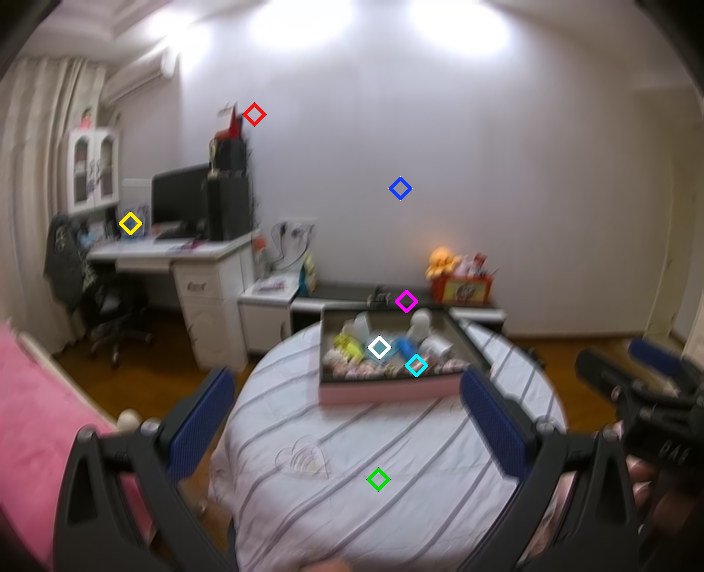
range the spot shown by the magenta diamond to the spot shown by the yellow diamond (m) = 2.20
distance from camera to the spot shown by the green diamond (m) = 0.26
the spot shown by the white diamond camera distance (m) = 0.52
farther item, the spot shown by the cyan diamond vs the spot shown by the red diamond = spot shown by the red diamond
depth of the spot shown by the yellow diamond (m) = 1.67
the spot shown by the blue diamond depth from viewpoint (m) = 1.46
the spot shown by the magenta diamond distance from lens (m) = 1.47
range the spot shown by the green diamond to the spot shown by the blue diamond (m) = 1.47
